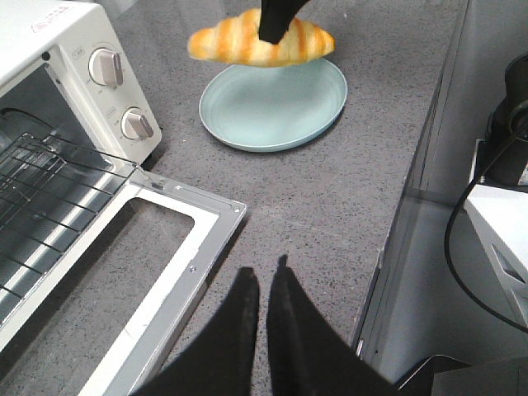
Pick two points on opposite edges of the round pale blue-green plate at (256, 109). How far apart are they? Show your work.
Real size ≈ 19.2 cm
Opposite edges: (199, 112), (345, 101)
Size in the image = √((345 - 199)² + (112 - 101)²) = 146 px
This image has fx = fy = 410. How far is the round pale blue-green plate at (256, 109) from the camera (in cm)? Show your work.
Depth = focal length · real size / size in the image = 410 · 19.2 / 146 = 53.9 cm
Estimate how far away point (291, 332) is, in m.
0.080
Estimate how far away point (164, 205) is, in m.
0.432
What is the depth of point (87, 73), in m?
0.389
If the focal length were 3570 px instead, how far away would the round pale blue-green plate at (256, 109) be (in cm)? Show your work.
Depth = focal length · real size / size in the image = 3570 · 19.2 / 146 = 469.5 cm
